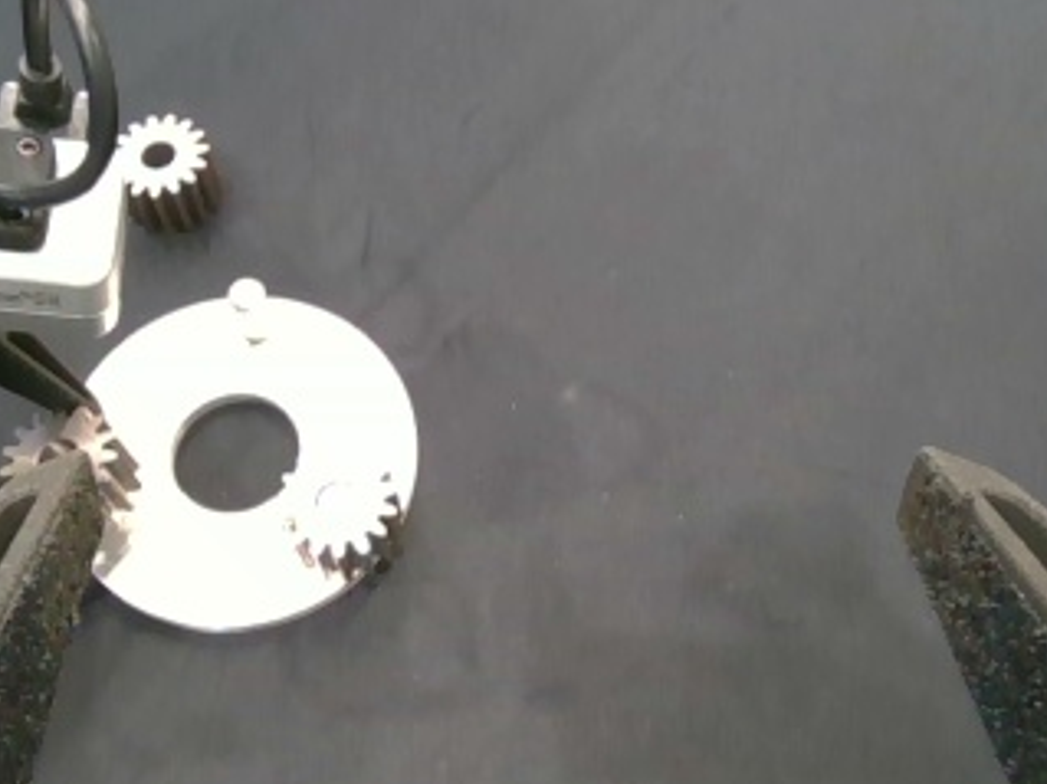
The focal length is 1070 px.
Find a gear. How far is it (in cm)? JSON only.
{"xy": [165, 152], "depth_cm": 44.9}
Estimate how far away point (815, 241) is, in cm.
43.2
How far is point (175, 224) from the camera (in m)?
0.448
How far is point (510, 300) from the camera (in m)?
0.430
